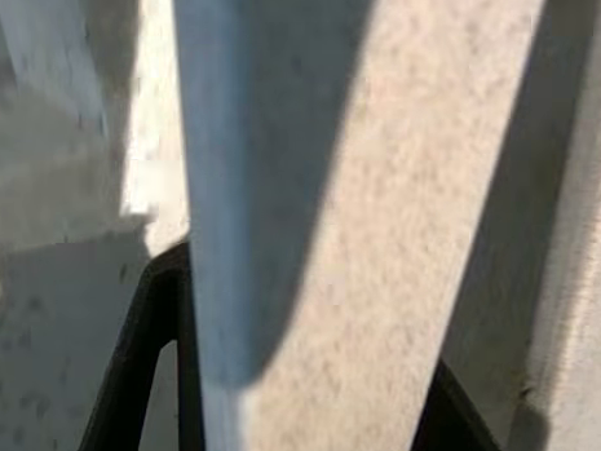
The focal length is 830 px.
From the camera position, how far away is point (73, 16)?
12.5cm

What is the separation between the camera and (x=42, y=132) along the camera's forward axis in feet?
0.44

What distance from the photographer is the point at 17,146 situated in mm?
130

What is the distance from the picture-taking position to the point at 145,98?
13.3 cm

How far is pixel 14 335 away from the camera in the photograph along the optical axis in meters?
0.14

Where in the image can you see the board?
(334, 154)

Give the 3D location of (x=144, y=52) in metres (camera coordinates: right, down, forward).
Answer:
(-0.024, -0.027, 0.130)

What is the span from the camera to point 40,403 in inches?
5.60

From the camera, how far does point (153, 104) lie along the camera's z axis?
0.440 ft

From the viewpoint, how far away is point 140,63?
130 mm

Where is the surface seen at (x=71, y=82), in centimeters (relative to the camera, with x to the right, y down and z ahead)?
(-3.7, -2.3, 13.3)
